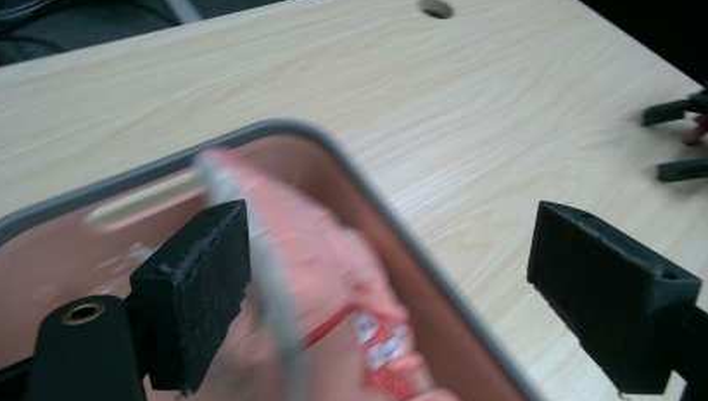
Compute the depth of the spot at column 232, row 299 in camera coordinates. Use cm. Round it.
About 9 centimeters.
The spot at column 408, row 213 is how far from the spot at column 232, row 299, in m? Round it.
About 0.24 meters.
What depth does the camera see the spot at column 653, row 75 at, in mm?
About 501 millimeters.
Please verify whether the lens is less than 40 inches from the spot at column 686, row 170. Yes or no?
Yes.
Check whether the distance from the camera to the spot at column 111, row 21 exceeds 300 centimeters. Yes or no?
No.
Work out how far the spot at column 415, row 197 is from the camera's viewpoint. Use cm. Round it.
About 33 centimeters.
